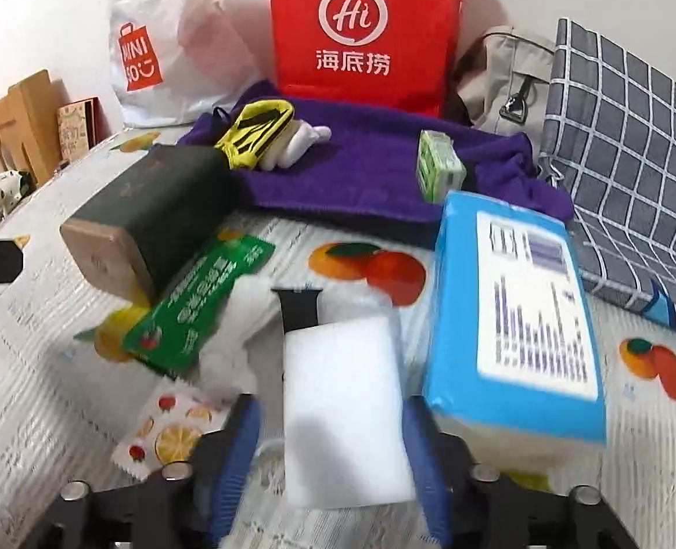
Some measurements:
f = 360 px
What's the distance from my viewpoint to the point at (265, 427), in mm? Approx. 167 mm.
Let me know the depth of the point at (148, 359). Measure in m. Approx. 0.190 m.
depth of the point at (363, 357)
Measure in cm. Approx. 14.0 cm.
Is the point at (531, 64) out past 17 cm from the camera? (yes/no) Yes.
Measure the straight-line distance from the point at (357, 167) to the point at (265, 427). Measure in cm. Approx. 27.3 cm.
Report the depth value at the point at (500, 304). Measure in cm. Approx. 15.5 cm.
